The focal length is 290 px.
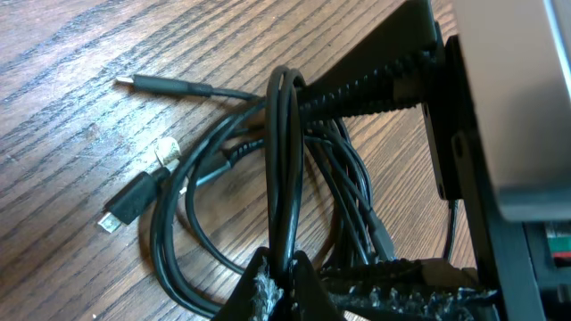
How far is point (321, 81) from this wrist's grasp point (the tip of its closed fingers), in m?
0.072

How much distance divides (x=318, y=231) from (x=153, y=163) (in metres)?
0.106

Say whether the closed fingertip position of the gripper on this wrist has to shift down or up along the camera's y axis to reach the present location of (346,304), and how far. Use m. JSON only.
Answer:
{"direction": "down", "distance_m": 0.020}

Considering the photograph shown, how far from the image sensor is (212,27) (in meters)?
0.156

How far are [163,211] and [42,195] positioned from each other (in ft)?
0.144

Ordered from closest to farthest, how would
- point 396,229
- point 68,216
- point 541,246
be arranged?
point 541,246 < point 68,216 < point 396,229

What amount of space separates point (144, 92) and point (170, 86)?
0.012 m

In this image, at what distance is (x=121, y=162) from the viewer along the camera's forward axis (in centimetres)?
12.6

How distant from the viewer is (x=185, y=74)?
145 mm

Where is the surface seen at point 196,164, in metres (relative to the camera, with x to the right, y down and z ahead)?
(-0.043, 0.002, 0.139)

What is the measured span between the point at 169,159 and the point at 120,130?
0.078 ft

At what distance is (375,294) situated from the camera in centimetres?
10.1

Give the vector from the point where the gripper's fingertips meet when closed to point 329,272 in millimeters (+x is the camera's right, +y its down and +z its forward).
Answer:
(21, 17, 36)

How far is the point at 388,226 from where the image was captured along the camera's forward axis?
8.93 inches

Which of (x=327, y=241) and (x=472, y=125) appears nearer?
(x=472, y=125)

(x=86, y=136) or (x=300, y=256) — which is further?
(x=86, y=136)

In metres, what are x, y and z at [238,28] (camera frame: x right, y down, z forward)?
(-0.027, -0.076, 0.165)

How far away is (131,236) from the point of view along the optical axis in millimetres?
126

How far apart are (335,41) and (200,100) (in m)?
0.114

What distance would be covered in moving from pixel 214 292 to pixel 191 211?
4.4 centimetres

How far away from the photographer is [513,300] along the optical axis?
3.15 inches

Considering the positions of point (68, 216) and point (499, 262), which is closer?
point (499, 262)

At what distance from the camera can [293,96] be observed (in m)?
0.099

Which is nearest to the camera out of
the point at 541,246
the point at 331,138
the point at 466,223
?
the point at 541,246

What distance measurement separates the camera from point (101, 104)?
0.123 meters

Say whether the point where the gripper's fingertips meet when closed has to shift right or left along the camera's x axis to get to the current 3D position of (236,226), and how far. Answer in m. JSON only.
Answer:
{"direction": "left", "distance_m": 0.025}

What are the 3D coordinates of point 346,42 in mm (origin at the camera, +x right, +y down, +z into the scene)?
(45, -89, 216)
